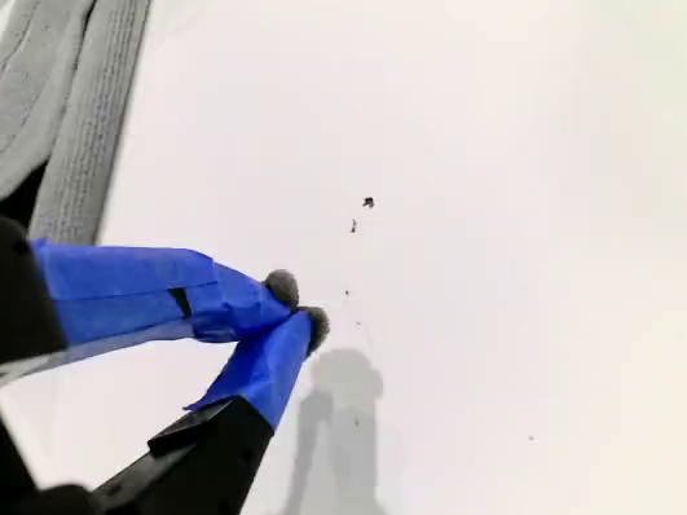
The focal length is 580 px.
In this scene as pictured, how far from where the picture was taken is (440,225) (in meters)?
0.156

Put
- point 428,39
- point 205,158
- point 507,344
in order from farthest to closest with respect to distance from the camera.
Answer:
1. point 205,158
2. point 428,39
3. point 507,344

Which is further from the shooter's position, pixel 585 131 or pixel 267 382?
pixel 585 131

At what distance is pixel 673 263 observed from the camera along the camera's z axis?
12.2 cm

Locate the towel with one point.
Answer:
(57, 92)

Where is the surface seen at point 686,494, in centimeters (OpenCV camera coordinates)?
(6.3, 4.4, 10.8)

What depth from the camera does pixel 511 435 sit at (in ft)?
0.419

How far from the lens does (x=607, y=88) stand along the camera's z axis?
142mm

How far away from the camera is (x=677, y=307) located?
11.9cm

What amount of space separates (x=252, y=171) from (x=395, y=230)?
69mm

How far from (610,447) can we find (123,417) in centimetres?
15.7

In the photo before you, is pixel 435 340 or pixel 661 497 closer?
pixel 661 497

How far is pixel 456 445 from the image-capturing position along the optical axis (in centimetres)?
13.3

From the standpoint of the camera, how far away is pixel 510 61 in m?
0.161

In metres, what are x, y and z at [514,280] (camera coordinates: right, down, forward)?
(0.041, 0.005, 0.139)

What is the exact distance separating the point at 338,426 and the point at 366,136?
88 millimetres

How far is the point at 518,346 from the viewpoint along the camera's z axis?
13.3 cm

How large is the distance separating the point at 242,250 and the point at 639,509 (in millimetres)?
136
